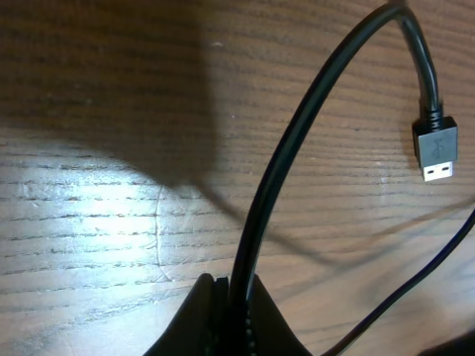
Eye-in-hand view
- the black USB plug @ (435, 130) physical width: 1.8 cm
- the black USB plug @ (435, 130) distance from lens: 13.3 cm
